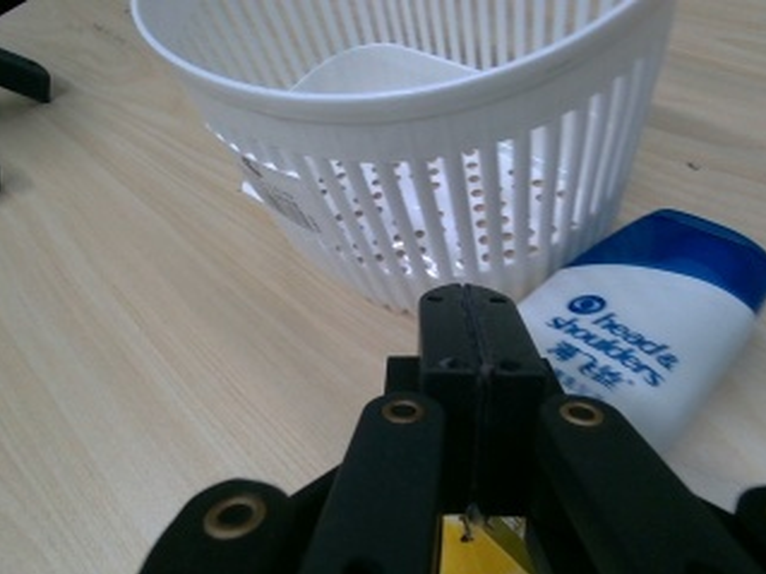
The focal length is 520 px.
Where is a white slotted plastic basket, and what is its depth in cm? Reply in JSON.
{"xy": [426, 121], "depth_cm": 10.9}
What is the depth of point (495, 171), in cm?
12.5
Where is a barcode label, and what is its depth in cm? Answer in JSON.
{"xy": [277, 186], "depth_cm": 14.9}
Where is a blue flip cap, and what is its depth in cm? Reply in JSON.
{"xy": [678, 243], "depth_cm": 15.3}
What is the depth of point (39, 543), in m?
0.175
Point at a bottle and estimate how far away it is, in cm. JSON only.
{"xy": [637, 318], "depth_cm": 14.0}
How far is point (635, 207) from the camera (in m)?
0.202
